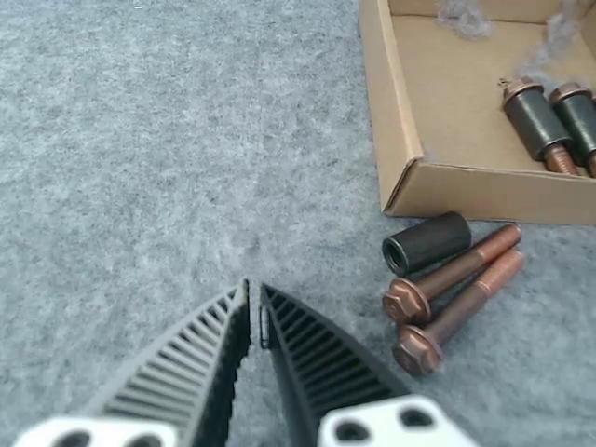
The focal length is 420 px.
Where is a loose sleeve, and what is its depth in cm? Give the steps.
Pixel: (426, 242)
Endpoints: (385, 261), (467, 226)
Size in the image = √((467 - 385)² + (261 - 226)²) = 89 px
Actual size ≈ 3.8 cm
Distance = focal length · actual size / size in the image = 420 · 3.8 / 89 = 17.9 cm
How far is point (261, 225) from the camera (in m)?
0.191
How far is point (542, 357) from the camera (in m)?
0.172
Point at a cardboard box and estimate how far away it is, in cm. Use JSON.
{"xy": [485, 191], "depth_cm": 17.9}
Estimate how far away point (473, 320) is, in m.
0.176
